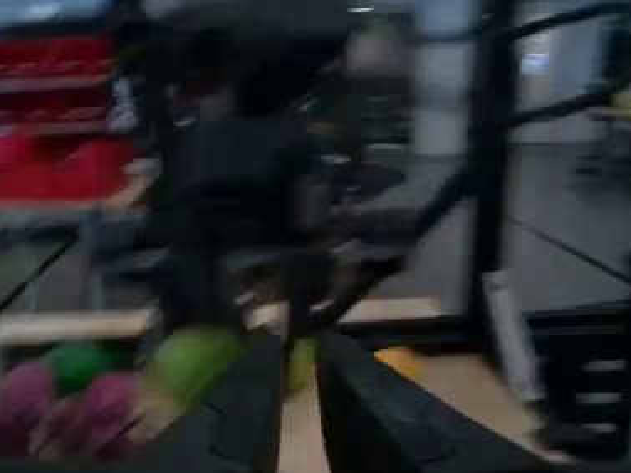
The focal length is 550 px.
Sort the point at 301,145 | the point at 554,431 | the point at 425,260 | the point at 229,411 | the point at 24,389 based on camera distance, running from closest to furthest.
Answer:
the point at 229,411 → the point at 301,145 → the point at 24,389 → the point at 554,431 → the point at 425,260

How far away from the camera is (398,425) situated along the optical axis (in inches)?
2.69

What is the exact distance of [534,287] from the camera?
3.284 meters

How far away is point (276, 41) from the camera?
27.3 cm

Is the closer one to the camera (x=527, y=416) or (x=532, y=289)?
(x=527, y=416)

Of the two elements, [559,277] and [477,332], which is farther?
[559,277]

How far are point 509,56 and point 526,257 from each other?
3379mm

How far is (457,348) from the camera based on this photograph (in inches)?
27.72

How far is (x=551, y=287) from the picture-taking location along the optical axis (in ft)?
10.768

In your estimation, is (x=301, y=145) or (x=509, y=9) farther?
(x=509, y=9)

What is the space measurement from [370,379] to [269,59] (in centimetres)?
22.9

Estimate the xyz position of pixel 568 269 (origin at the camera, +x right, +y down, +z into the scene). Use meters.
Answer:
(1.556, 0.210, 3.548)

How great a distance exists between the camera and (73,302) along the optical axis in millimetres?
3048

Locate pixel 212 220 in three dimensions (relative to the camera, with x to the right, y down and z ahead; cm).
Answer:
(-5.7, -0.8, 29.3)

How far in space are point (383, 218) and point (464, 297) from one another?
0.434 meters

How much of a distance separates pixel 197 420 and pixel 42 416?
492 millimetres

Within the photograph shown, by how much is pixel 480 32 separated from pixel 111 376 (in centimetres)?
52.7

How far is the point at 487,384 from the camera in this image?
0.634 meters

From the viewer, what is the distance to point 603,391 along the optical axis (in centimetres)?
71.7

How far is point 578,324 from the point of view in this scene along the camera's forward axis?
29.09 inches

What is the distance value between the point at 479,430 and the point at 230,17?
0.261m

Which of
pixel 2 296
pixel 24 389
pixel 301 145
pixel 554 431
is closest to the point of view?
pixel 301 145

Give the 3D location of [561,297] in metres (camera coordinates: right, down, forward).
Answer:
(1.349, 0.345, 3.147)
